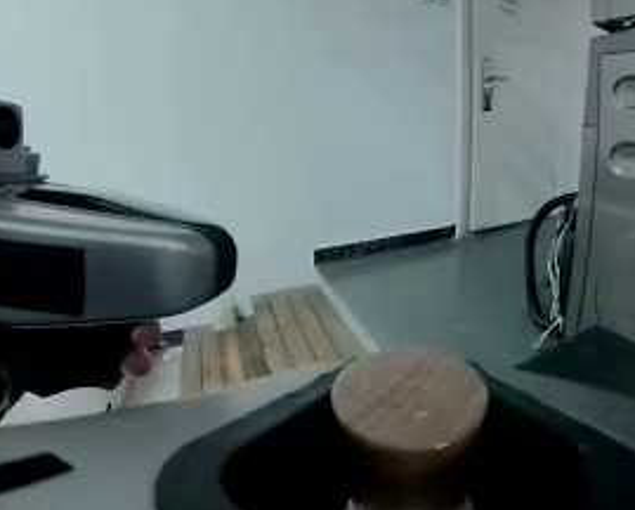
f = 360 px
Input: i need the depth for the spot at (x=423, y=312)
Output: 139.1 centimeters.
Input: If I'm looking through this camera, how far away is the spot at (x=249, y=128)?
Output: 162.1 centimeters.
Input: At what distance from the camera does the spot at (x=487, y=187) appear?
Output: 200.4 centimeters.
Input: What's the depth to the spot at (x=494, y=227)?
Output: 213.0 centimeters.
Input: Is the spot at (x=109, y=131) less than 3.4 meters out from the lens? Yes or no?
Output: Yes.
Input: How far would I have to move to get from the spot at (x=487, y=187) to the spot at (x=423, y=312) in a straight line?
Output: 108.9 centimeters.
